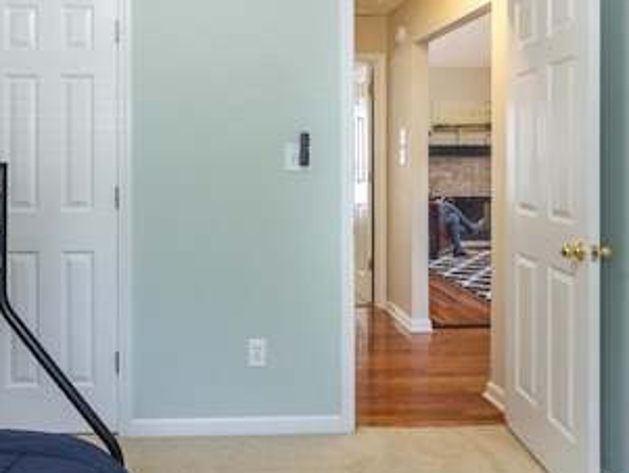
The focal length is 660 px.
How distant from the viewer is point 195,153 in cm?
284

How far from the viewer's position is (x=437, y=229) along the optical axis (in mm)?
8648

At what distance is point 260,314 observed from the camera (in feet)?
9.73

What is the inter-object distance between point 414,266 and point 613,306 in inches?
90.0

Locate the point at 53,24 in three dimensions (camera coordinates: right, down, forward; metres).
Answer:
(-1.12, -0.91, 2.71)

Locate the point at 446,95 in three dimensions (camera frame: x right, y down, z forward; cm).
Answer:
(181, -198, 930)

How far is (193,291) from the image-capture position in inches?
115

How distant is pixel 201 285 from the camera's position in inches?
115

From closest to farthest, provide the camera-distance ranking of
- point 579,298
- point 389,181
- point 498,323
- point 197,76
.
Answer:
1. point 579,298
2. point 197,76
3. point 498,323
4. point 389,181

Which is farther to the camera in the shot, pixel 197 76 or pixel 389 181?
pixel 389 181

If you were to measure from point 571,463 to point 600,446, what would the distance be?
20cm

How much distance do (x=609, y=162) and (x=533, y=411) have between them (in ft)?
3.38

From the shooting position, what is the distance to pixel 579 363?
7.84 ft

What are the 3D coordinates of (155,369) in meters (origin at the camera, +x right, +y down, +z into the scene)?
(-0.70, 0.57, 2.92)

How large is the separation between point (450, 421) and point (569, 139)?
1472 millimetres

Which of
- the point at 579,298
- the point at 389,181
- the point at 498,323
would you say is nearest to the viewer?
the point at 579,298

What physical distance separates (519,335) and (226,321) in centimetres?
125

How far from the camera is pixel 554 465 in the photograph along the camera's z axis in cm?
263

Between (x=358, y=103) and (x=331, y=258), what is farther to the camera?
(x=358, y=103)

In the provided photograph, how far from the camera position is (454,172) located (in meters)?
9.38

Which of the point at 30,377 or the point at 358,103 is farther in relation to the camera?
the point at 358,103

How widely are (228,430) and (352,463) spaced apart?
569 mm

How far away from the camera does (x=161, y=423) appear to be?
294 centimetres
